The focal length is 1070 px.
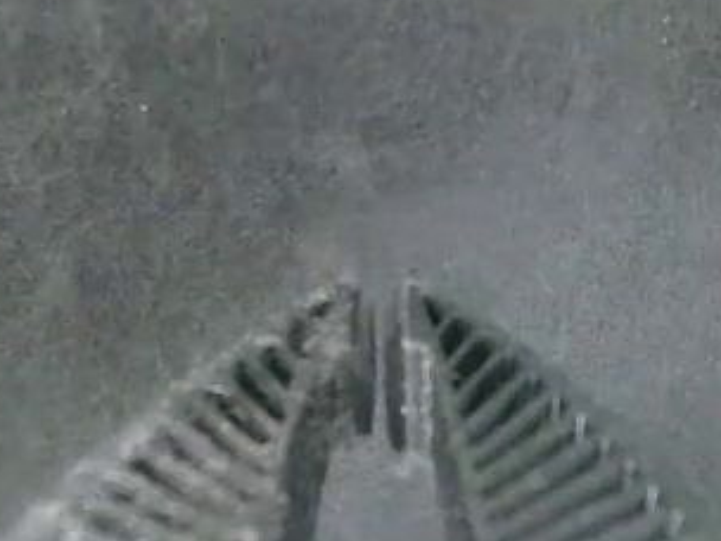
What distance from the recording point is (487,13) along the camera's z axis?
0.618 ft

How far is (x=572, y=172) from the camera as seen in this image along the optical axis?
0.639 ft

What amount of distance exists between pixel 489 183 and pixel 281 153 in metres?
0.039

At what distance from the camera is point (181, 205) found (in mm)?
199

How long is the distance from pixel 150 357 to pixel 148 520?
0.348ft

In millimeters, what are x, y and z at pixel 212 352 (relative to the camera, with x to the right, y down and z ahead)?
(-27, 15, 205)

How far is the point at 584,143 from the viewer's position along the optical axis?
0.193 meters

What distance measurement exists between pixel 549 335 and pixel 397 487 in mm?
41

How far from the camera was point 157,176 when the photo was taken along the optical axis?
19.8 centimetres

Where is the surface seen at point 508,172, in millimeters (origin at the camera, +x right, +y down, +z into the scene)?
(27, -18, 195)

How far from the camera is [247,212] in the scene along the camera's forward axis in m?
0.199

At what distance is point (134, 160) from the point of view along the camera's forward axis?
198 mm

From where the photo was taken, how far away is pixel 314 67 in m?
0.192

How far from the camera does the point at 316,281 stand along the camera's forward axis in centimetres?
20.1

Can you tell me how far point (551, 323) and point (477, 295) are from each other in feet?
0.049

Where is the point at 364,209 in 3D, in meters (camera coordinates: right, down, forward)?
(0.001, -0.011, 0.198)

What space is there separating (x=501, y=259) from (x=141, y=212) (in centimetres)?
6.7

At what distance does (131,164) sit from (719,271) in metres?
0.110
